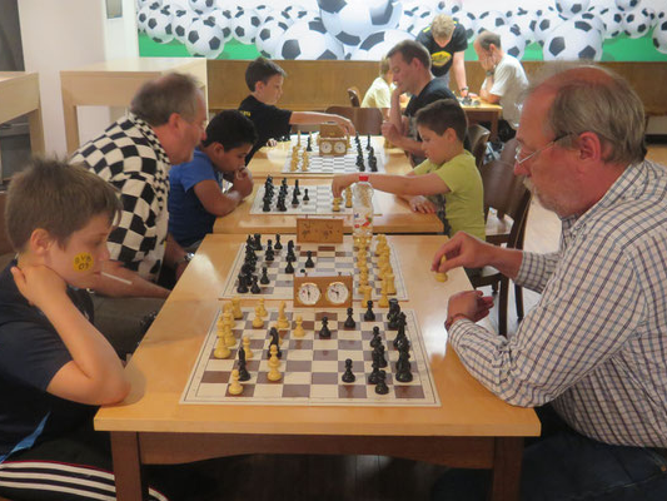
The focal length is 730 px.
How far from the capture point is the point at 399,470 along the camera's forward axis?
7.85ft

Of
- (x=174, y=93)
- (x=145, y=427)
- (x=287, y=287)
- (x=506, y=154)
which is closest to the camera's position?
(x=145, y=427)

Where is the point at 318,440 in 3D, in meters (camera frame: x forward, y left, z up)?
(1.35, 0.03, -0.35)

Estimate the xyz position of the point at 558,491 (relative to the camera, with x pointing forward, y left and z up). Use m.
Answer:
(1.51, -0.46, -0.49)

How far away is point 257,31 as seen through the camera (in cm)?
816

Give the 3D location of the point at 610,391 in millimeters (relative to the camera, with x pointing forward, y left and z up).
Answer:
(1508, -564, -287)

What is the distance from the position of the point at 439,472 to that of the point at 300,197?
3.90 feet

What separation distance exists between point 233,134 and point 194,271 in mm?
936

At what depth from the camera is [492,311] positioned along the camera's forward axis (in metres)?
3.79

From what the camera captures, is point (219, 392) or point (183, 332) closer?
point (219, 392)

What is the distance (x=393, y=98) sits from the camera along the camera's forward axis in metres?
4.53

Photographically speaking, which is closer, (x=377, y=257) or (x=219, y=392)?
(x=219, y=392)

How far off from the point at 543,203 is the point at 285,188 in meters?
1.49

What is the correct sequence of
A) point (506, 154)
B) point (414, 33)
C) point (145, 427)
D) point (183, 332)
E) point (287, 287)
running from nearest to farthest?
point (145, 427) → point (183, 332) → point (287, 287) → point (506, 154) → point (414, 33)

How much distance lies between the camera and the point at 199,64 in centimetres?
677

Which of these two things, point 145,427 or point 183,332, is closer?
point 145,427

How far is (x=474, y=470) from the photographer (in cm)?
171

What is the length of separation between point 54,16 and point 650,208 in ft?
18.5

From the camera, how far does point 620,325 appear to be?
1350 millimetres

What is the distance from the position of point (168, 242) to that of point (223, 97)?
19.0ft

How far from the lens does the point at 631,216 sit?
1395mm

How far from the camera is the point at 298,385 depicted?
4.73 ft

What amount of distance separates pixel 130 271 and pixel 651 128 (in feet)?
25.3
